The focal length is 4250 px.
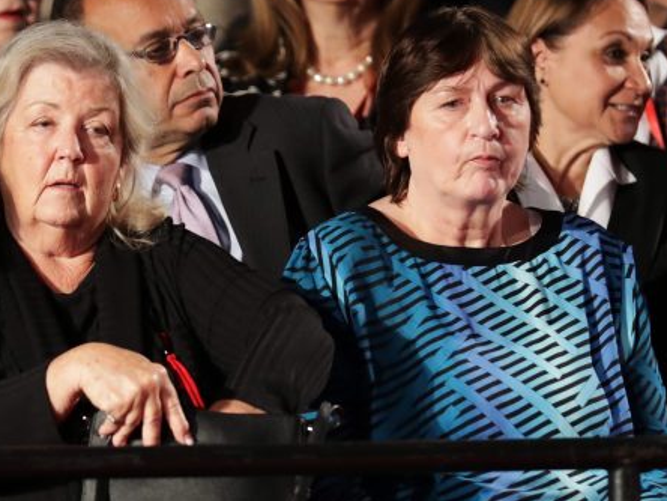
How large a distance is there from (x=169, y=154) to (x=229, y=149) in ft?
0.46

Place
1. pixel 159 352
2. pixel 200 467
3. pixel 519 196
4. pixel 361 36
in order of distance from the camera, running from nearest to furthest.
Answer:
pixel 200 467 < pixel 159 352 < pixel 519 196 < pixel 361 36

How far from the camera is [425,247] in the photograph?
793 cm

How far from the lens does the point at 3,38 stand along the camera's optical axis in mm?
10663

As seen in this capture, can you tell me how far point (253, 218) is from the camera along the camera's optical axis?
9328mm

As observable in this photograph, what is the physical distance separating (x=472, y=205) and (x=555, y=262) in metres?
0.19

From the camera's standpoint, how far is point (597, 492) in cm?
759

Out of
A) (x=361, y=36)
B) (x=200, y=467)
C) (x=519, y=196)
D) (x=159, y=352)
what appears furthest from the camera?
(x=361, y=36)

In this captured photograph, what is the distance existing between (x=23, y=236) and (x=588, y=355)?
1054mm

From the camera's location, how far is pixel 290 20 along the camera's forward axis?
36.5 feet

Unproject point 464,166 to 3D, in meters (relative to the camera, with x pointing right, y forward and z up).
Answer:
(0.24, 7.90, 0.16)

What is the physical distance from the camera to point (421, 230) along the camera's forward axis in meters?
8.03

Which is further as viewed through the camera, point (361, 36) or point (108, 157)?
point (361, 36)

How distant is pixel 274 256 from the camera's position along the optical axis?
923 cm

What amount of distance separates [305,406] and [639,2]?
11.1 ft

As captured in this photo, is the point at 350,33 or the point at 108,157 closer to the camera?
the point at 108,157

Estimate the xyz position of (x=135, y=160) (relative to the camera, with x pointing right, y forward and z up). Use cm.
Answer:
(-36, 780, 17)

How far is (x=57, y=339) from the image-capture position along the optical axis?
733cm

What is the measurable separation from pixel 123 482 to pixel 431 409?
1152 millimetres

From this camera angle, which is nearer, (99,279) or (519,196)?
(99,279)

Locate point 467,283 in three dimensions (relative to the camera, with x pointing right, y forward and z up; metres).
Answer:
(0.25, 7.85, -0.06)

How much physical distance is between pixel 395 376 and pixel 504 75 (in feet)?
2.22

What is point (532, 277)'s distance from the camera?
7884 millimetres
